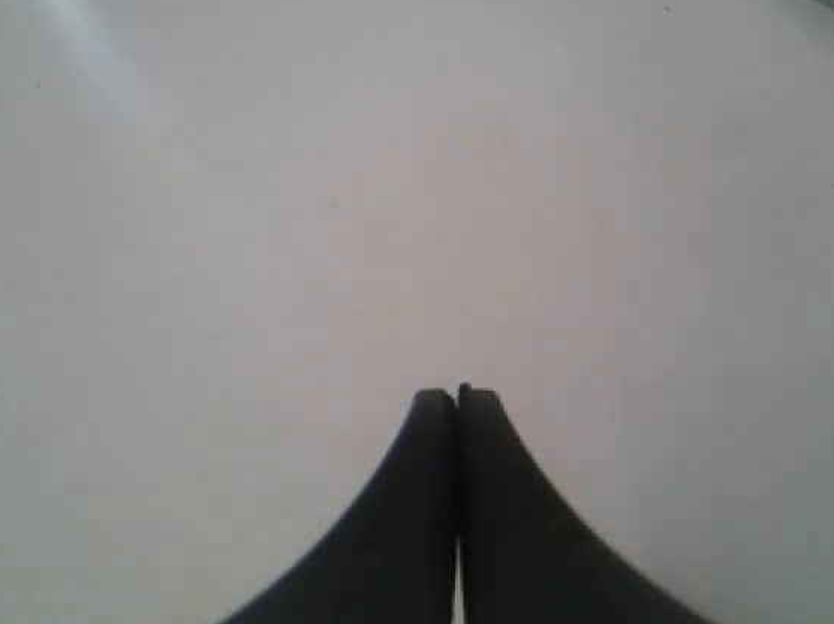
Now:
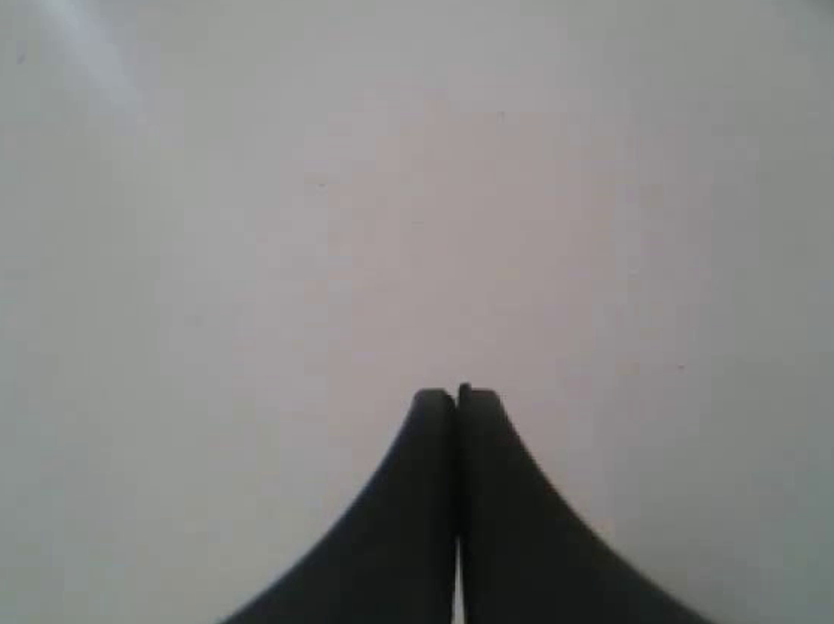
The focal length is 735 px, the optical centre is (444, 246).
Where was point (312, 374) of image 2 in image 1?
[325, 388]
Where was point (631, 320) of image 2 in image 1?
[629, 337]
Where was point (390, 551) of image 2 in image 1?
on the gripper
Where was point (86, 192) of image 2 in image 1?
[102, 209]
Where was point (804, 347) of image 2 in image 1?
[794, 363]
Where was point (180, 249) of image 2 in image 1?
[195, 266]
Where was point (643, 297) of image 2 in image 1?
[640, 314]
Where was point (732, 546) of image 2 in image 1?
[726, 553]
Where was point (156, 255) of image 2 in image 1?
[172, 271]
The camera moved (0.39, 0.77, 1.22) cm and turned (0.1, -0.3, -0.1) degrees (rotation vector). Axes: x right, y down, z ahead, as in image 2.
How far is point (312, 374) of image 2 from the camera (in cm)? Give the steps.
In image 1: (325, 388)
Lens distortion: small
Without the rotation = (325, 388) rotated by (-0.1, 0.3, 0.1) degrees = (329, 389)
Shift in x = 329 - 312 = 17 px
Pixels from centre = 329 - 444 = -115 px
Depth = (focal length * move right - pixels from centre * move ahead) / shift = (735 * 0.39 - (-115) * 1.22) / 17 = (286.65 - (-140.3)) / 17 = 426.95 / 17 = 25.1 cm
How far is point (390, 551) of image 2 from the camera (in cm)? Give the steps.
In image 1: it moves with the camera, so can't triangulate
Depth by eye ≈ 7.3 cm
